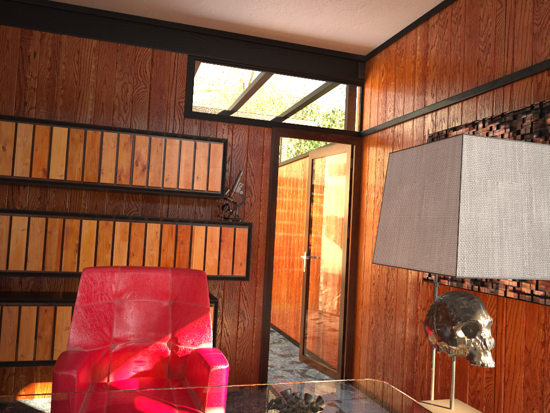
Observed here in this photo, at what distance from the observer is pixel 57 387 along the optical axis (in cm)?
159

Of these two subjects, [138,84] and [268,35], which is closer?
[138,84]

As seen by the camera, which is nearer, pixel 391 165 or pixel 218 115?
pixel 391 165

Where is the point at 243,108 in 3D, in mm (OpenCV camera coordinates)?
(-236, -720, 3519)

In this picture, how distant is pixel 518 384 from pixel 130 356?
69.5 inches

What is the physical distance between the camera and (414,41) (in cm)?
315

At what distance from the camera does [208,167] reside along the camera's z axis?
3113 mm

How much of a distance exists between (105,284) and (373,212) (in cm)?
206

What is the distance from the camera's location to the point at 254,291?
3475mm

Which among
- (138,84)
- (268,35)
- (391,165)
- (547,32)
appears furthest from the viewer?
(268,35)

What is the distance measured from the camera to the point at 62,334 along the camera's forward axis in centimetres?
280

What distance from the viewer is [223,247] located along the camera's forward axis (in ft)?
10.2

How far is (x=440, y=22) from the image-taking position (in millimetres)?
2890

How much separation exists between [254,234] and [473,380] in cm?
172

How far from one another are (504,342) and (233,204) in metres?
1.81

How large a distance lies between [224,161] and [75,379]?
5.92 ft

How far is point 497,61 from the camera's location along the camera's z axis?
7.89ft

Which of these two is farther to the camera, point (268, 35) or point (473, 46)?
point (268, 35)

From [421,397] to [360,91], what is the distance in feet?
7.50

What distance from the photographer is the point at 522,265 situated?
93 centimetres

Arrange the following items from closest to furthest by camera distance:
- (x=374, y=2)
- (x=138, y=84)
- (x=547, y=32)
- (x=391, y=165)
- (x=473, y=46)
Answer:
(x=391, y=165), (x=547, y=32), (x=473, y=46), (x=374, y=2), (x=138, y=84)

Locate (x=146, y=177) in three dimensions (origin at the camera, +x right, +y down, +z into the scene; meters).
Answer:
(-0.81, -0.18, 3.00)

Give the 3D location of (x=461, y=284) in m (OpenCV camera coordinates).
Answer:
(0.96, 0.40, 2.46)
